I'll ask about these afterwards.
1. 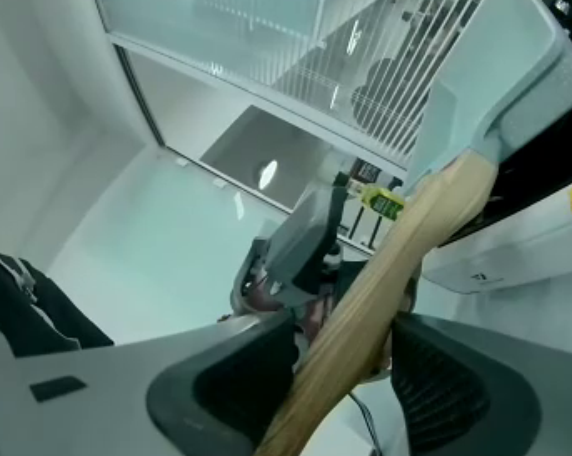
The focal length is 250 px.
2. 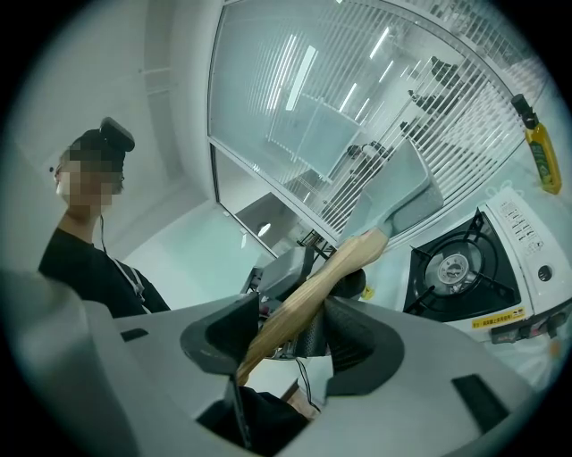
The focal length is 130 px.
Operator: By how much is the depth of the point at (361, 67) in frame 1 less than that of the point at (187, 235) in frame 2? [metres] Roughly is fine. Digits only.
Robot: 0.86
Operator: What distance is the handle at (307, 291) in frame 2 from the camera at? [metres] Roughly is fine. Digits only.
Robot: 0.09
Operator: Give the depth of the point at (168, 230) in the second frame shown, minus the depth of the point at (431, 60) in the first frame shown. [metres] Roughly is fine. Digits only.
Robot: 0.93
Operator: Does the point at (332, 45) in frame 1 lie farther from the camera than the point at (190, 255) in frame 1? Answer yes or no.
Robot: No.
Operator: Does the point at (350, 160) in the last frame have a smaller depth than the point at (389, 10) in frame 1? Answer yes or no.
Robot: No.
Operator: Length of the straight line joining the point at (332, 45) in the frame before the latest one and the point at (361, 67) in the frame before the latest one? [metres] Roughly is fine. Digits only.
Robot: 0.10
